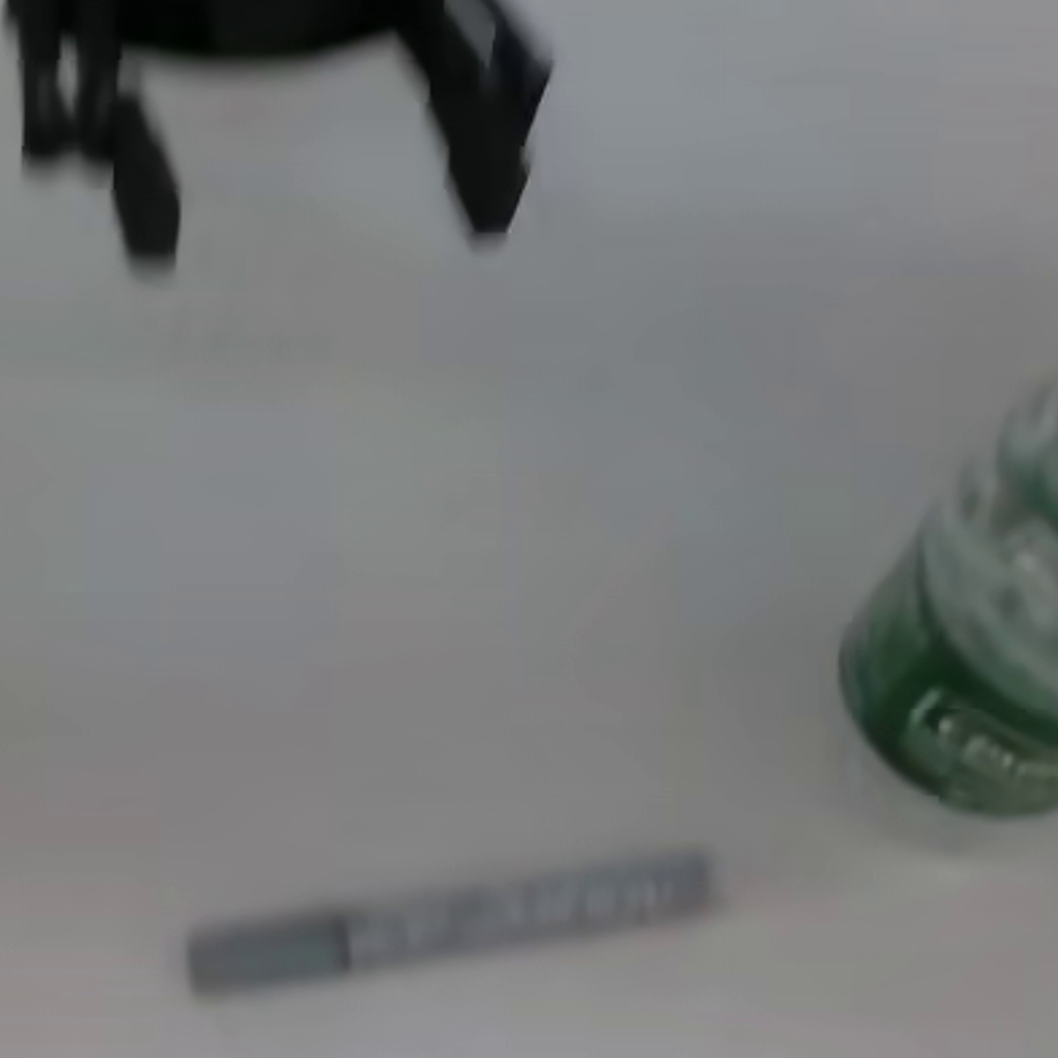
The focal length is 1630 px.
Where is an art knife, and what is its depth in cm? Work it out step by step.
Location: (447, 924)
Edges: (187, 966), (713, 880)
Span in pixels = sqrt((713 - 187)**2 + (966 - 880)**2) = 533 px
Physical span ~ 11.5 cm
Distance from the camera = focal length * physical span / span in pixels = 1630 * 11.5 / 533 = 35.2 cm
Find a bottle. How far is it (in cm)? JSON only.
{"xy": [1037, 629], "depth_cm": 28.8}
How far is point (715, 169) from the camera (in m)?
0.465
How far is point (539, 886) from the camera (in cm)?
35.6
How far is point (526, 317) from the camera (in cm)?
43.5
